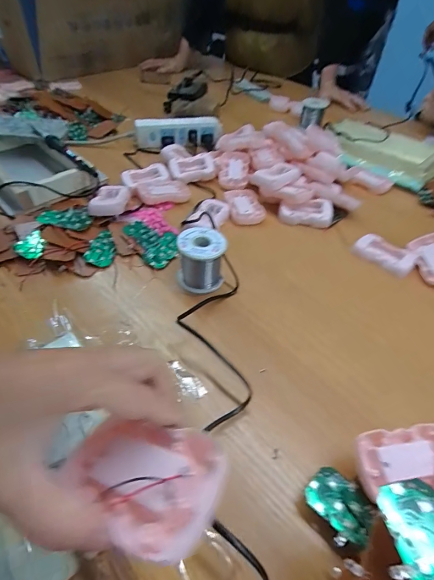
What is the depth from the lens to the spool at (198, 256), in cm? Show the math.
Opposite edges: (202, 227), (202, 294)
Actual size across the view ~ 9.0 cm
Size in the image = 294 - 227 = 67 px
Focal length ~ 330 px
Depth = focal length * actual size / size in the image = 330 * 9.0 / 67 = 44.3 cm
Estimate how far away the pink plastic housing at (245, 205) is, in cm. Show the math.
Opposite edges: (229, 211), (266, 211)
Actual size across the view ~ 6.5 cm
Size in the image = 266 - 229 = 37 px
Depth = focal length * actual size / size in the image = 330 * 6.5 / 37 = 58.0 cm
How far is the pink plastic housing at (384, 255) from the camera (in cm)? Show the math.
Opposite edges: (356, 241), (413, 268)
Actual size across the view ~ 9.7 cm
Size in the image = sqrt((413 - 356)**2 + (268 - 241)**2) = 63 px
Depth = focal length * actual size / size in the image = 330 * 9.7 / 63 = 50.8 cm
